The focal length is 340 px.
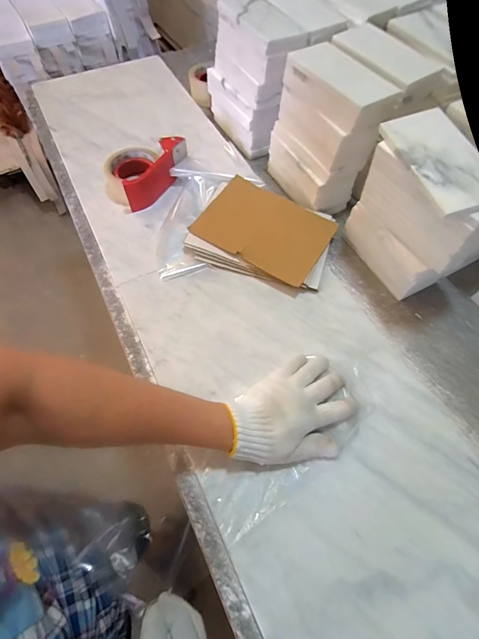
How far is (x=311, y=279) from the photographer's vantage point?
51.2 centimetres

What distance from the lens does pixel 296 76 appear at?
20.17 inches

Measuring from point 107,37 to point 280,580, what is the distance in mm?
1985

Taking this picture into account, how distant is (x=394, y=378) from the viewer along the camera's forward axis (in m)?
0.46

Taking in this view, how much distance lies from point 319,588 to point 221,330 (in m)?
0.31

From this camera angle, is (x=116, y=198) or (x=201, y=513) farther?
(x=116, y=198)

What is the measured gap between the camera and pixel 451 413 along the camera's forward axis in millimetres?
445

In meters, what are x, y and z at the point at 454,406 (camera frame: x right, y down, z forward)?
(0.284, 0.115, 0.452)

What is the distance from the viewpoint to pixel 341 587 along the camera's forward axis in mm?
348

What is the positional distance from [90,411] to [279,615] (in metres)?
0.27

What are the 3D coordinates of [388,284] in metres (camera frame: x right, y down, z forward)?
(0.232, -0.054, 0.533)

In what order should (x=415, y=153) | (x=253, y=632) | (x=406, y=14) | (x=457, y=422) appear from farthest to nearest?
1. (x=406, y=14)
2. (x=457, y=422)
3. (x=415, y=153)
4. (x=253, y=632)

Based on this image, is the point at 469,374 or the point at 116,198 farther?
the point at 116,198

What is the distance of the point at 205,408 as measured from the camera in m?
0.35

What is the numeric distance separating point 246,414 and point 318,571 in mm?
174

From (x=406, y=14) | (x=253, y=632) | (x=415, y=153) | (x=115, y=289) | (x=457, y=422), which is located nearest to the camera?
(x=253, y=632)

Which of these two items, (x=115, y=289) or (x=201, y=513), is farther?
(x=115, y=289)

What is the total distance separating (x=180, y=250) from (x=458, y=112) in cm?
42.0

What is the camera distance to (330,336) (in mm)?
482

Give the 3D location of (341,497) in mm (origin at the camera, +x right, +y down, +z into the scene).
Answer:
(115, 201, 387)

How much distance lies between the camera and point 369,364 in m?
0.47

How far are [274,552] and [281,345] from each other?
9.40 inches

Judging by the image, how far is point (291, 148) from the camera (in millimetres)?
572
